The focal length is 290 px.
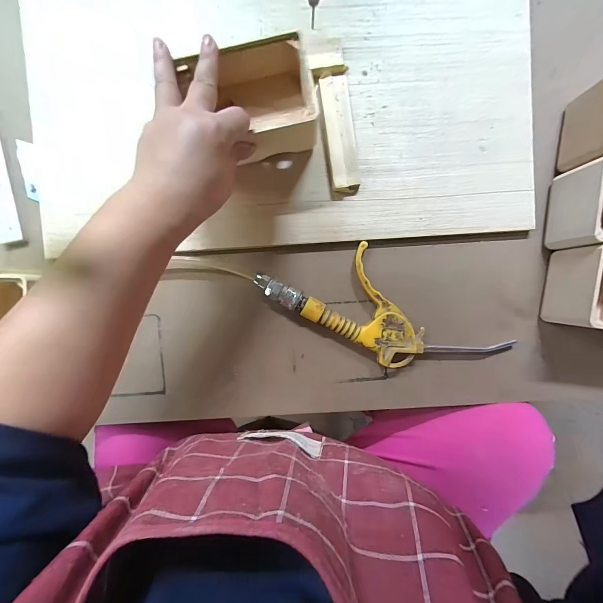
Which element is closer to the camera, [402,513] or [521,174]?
[402,513]

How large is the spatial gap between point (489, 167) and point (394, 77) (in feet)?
0.42

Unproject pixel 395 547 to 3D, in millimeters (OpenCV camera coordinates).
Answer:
(47, 123, 146)

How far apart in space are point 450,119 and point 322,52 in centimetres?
13.9

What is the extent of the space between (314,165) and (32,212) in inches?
11.29

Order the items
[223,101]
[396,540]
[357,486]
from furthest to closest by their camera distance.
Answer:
[223,101]
[357,486]
[396,540]

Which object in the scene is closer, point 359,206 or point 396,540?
point 396,540

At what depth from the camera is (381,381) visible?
308 millimetres

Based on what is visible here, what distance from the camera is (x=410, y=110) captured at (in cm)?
29.0

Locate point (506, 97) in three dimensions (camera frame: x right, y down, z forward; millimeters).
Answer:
(201, -201, 288)

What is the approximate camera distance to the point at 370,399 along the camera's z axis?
0.31m

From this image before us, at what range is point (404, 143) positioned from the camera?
291 mm

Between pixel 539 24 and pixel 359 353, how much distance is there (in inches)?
14.84

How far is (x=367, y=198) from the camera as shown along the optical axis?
0.29m

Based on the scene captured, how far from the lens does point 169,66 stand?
226 millimetres

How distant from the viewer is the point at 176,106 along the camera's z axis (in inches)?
8.18

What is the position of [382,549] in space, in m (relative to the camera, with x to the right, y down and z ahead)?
(0.041, 0.124, 0.147)

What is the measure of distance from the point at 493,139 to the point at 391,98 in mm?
109

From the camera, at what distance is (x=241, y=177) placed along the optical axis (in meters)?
0.29

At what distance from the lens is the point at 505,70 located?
0.28 meters

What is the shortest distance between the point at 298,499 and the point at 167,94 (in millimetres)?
276

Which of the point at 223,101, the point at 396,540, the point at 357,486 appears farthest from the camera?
the point at 223,101
